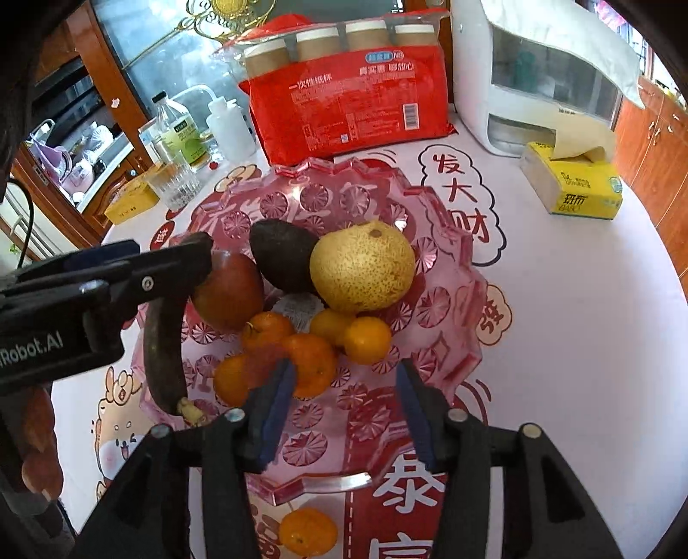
Q1. farther from camera: the surface at (388, 314) or the surface at (310, 365)? Tell me briefly.
A1. My answer is the surface at (388, 314).

Q2. Looking at this photo, what's the depth of the surface at (301, 200)? Tell me briefly.
A2. It's roughly 247 mm from the lens.

Q3. In the actual world, the surface at (301, 200) is how far from the surface at (448, 296)? Tell me briefly.
A3. Looks like 170 mm.

Q4. Work out how far the surface at (376, 405) is from the camera's viewpoint. Tell me briefly.
A4. Depth: 149 mm.

Q5. What is the depth value of the surface at (448, 296)? Tell me briefly.
A5. It's about 157 mm away.

Q6. Camera distance of the surface at (372, 435)? Tell me briefly.
A6. About 125 mm.

